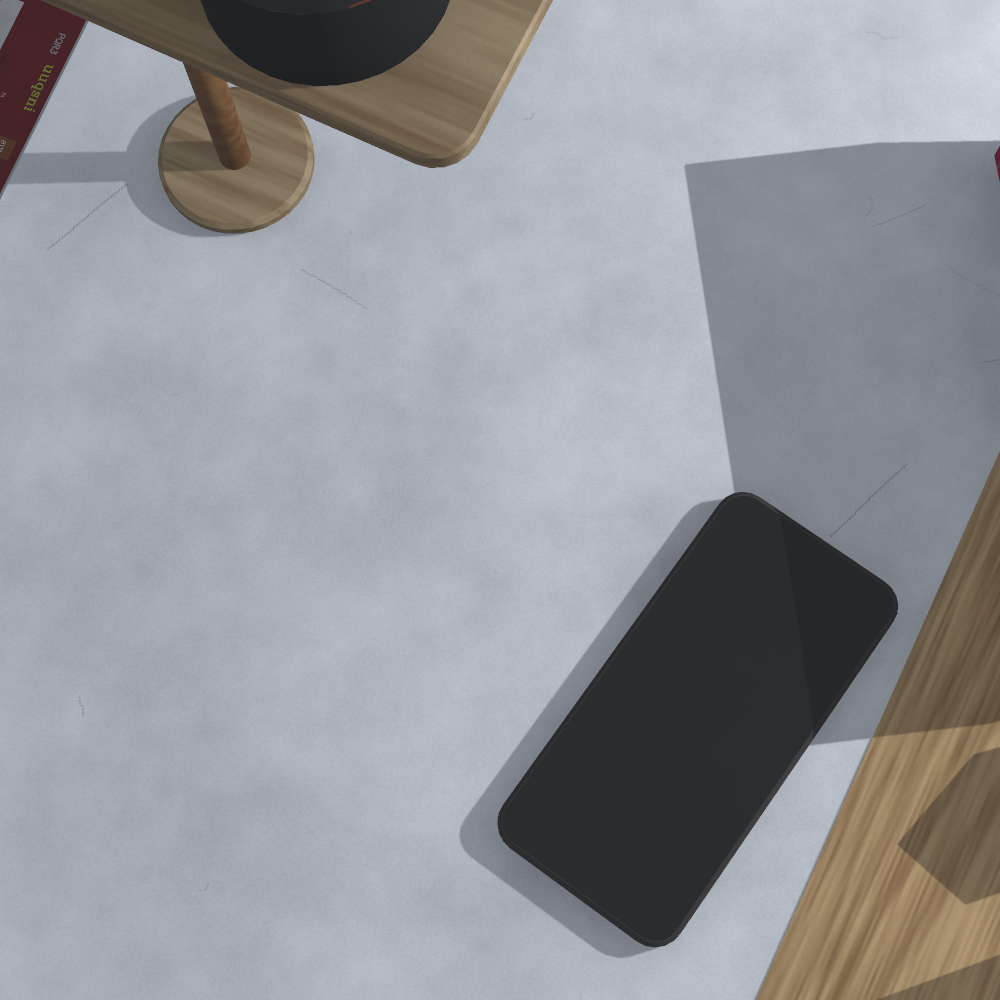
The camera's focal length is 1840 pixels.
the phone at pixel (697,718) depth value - 66.4 cm.
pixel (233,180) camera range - 72.3 cm.
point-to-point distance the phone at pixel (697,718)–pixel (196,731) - 18.3 cm.
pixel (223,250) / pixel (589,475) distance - 17.1 cm.
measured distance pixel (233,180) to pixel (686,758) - 28.5 cm.
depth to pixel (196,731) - 67.4 cm.
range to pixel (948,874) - 65.5 cm.
